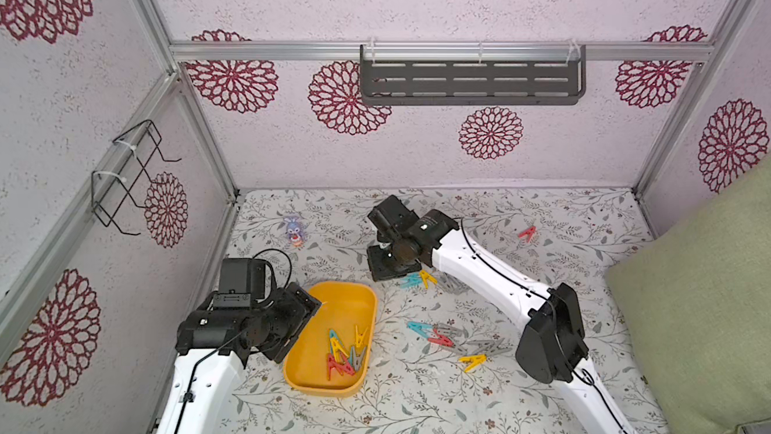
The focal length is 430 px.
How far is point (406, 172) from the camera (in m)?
1.25
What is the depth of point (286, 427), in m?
0.83
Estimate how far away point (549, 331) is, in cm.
56.9
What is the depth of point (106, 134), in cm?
78.2
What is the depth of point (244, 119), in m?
1.10
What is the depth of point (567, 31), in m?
0.94
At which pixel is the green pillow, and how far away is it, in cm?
(750, 301), 70.7 cm
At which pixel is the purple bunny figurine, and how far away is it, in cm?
(293, 232), 109.9 cm
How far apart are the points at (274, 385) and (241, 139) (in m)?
0.64
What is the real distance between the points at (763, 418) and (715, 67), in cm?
72.6
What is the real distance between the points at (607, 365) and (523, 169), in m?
0.58
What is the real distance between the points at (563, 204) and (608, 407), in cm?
67.7
